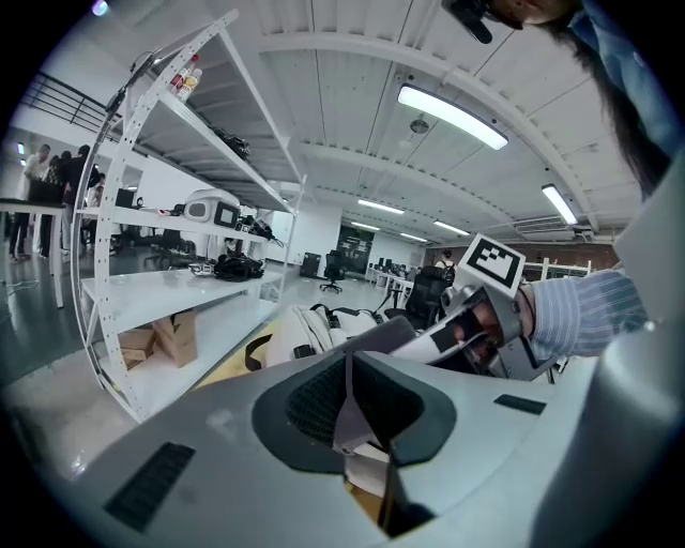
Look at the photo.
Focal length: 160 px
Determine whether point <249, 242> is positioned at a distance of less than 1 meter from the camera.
no
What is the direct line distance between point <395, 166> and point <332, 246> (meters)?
roughly 3.39 meters
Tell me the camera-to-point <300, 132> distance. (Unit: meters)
roughly 2.17 meters
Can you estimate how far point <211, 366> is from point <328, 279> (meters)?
roughly 4.76 meters
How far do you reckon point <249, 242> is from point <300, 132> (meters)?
roughly 2.04 meters
